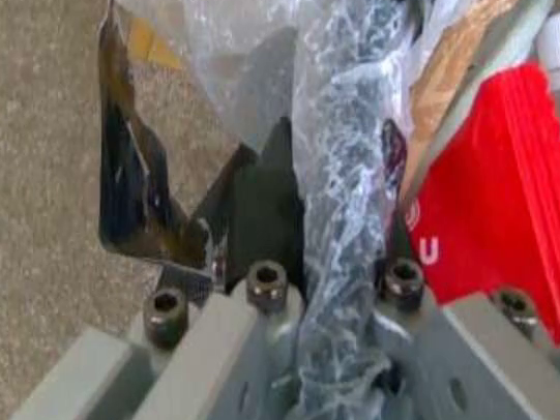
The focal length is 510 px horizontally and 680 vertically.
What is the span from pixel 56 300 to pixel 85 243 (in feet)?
0.109

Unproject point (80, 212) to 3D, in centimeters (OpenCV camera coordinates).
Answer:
(-13.8, 0.1, 34.1)

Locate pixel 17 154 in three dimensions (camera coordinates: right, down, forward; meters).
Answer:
(-0.179, -0.028, 0.331)

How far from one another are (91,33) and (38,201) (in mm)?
102

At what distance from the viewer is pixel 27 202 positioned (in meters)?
0.329

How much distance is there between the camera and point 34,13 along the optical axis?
1.149 ft

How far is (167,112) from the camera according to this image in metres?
0.376

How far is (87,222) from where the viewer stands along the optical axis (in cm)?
34.2

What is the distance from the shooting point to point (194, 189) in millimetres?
371

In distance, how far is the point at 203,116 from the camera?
38.6 centimetres

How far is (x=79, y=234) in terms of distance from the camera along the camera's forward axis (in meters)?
0.338

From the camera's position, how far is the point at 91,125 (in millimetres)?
353

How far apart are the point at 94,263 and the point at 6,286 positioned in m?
0.055

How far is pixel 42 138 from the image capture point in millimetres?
339

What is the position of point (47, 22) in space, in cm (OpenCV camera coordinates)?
(-17.1, -10.3, 35.2)
